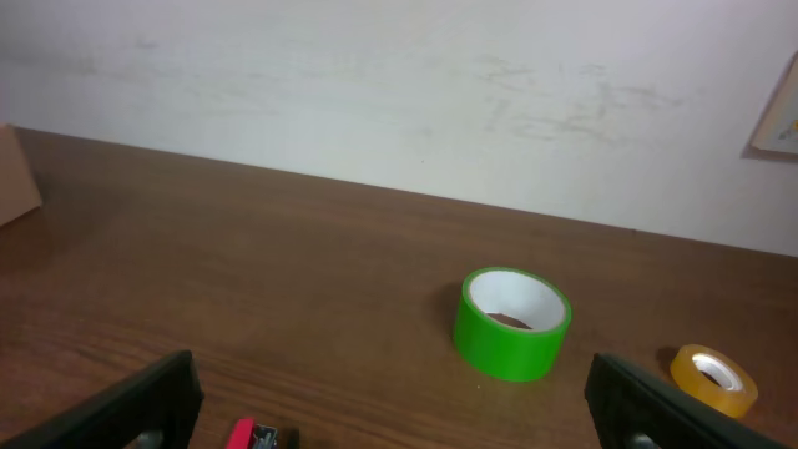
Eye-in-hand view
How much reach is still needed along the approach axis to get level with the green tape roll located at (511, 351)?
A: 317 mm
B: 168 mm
B
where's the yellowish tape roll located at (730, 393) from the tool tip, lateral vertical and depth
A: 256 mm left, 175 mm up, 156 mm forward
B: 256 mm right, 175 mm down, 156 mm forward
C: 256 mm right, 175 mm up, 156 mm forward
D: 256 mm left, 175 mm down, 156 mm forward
B
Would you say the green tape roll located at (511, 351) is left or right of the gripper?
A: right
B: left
A
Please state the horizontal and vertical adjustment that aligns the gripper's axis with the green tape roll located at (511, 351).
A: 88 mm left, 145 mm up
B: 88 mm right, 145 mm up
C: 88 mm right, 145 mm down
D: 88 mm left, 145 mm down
C
